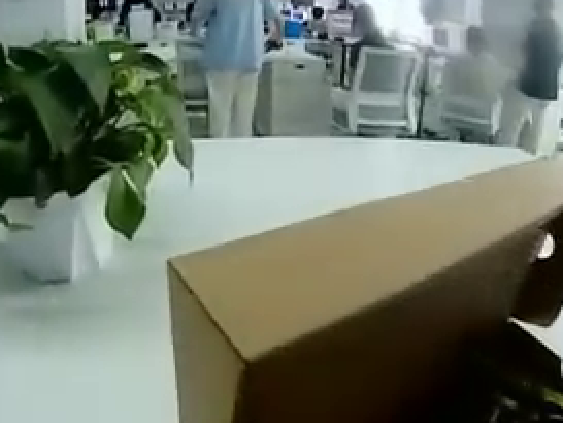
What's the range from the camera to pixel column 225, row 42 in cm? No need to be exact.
~250 centimeters

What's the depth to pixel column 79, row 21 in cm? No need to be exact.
~462 centimeters

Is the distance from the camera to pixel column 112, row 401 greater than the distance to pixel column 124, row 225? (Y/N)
N

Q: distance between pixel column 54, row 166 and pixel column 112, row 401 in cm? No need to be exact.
~24 centimeters

